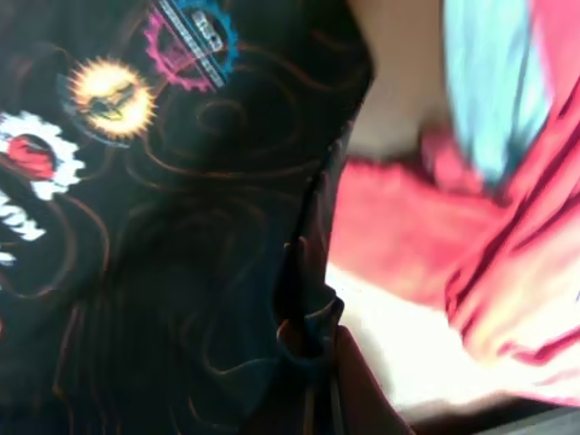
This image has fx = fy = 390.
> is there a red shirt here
yes
